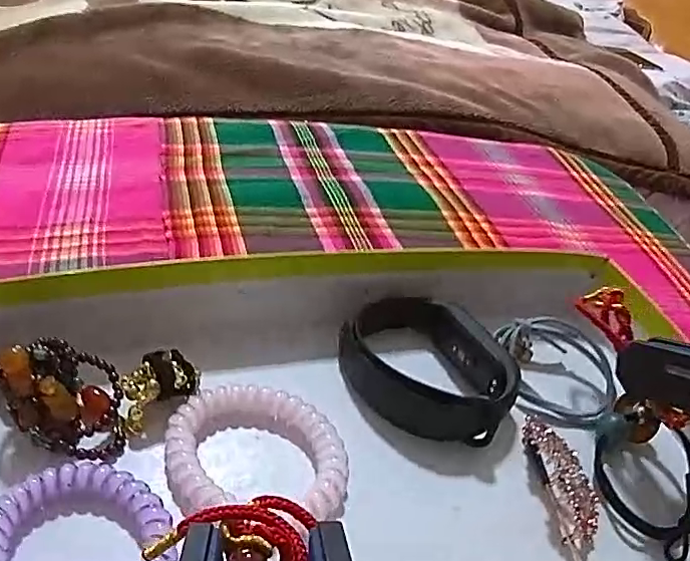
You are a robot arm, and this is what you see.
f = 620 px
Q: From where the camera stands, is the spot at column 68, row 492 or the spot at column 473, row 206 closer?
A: spot at column 68, row 492
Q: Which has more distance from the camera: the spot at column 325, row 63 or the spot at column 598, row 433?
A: spot at column 325, row 63
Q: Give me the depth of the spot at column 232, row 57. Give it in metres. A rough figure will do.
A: 0.70
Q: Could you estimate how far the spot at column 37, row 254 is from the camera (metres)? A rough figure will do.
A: 0.24
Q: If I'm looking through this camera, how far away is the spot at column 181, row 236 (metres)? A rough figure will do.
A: 0.27
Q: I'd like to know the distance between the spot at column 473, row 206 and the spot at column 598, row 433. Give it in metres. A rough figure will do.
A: 0.18
